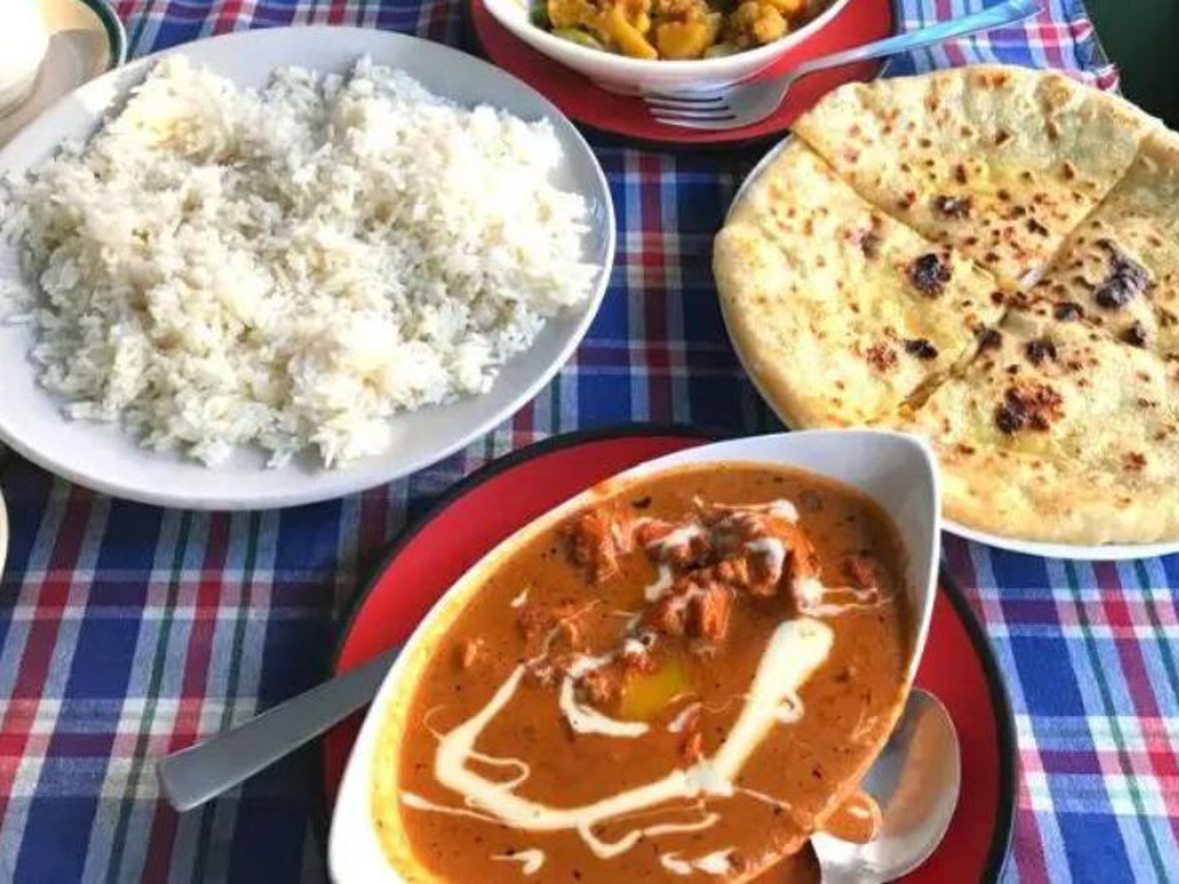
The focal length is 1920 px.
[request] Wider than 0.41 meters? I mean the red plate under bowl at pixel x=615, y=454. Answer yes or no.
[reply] no
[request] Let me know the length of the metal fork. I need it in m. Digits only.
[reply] 0.171
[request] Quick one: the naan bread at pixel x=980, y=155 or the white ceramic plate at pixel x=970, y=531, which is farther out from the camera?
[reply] naan bread
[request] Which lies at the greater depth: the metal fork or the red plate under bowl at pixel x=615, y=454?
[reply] metal fork
